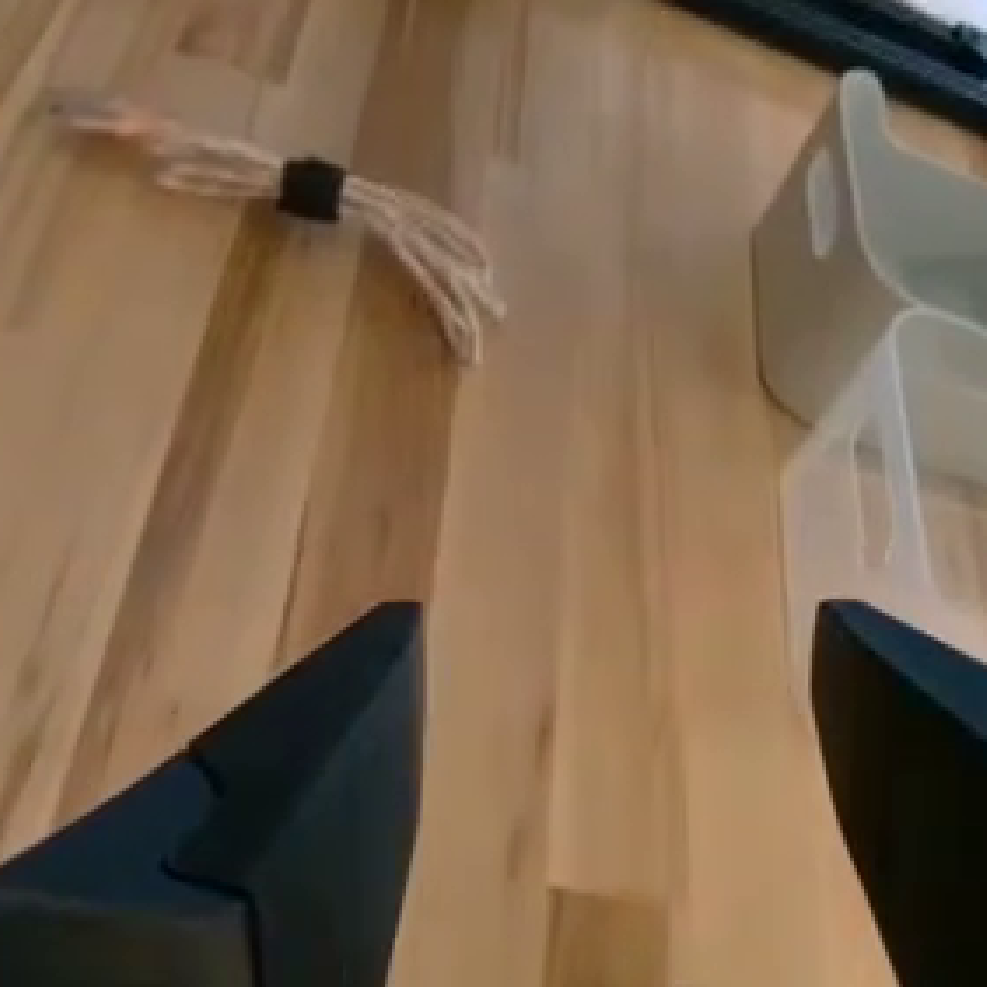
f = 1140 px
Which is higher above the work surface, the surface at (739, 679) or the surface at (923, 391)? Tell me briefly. The one that's higher is the surface at (923, 391).
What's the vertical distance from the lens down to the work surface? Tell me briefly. The camera is 297 mm above the work surface.
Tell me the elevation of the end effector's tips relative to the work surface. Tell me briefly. The fingertips are 209 mm off the work surface.
